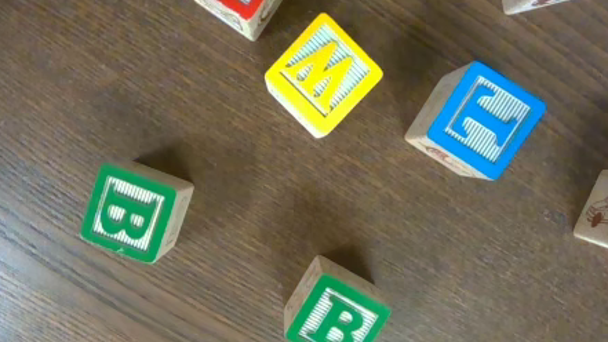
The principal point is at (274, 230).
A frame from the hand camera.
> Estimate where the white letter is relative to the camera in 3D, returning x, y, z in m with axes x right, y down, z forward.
0.070, -0.038, 0.152
